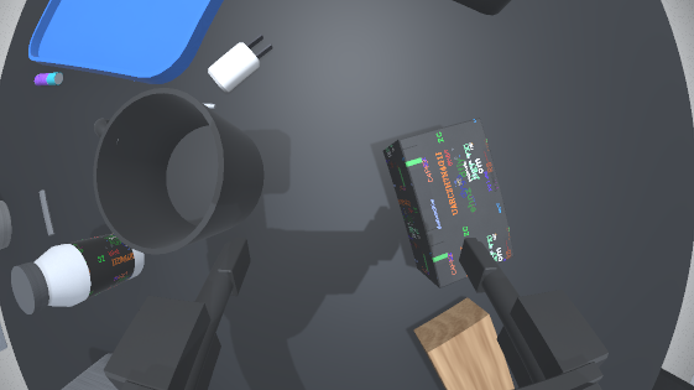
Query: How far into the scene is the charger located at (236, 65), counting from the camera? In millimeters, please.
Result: approximately 193 millimeters
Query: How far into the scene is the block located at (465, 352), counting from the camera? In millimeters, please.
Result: approximately 186 millimeters
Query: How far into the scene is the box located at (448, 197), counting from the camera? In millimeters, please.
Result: approximately 171 millimeters
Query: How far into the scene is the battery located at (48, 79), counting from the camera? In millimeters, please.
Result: approximately 183 millimeters
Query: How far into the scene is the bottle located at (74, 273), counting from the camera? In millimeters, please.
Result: approximately 124 millimeters
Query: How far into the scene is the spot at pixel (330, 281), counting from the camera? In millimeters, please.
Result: approximately 219 millimeters
